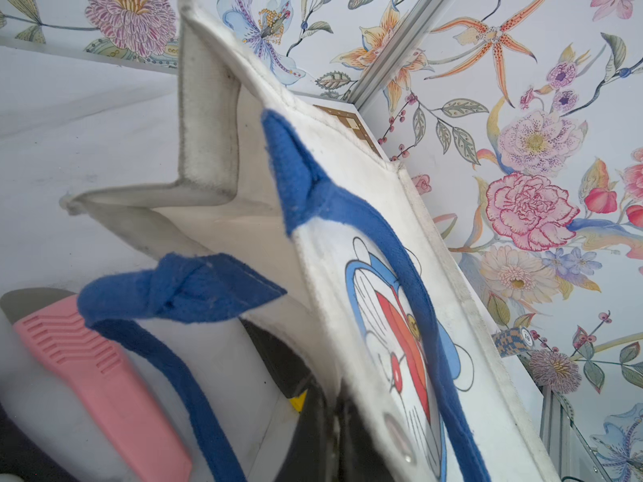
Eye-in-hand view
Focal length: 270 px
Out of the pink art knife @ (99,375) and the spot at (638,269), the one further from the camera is the spot at (638,269).
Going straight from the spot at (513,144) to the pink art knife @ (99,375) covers 64.8 centimetres.
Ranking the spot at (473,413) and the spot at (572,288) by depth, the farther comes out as the spot at (572,288).
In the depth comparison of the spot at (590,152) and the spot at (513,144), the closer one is the spot at (590,152).
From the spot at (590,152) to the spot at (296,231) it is 59.4 centimetres.
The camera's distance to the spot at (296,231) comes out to 7.4 centimetres.
